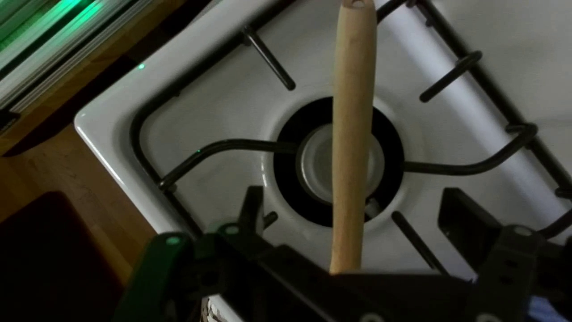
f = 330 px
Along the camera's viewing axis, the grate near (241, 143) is 20.1 cm out.
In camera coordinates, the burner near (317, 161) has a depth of 23.7 cm.
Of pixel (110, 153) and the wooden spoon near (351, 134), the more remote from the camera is pixel (110, 153).
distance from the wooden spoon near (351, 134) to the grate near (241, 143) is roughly 7.7 cm
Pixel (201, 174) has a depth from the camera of 24.3 cm.
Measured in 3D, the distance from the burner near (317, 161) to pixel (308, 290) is 16.1 cm.
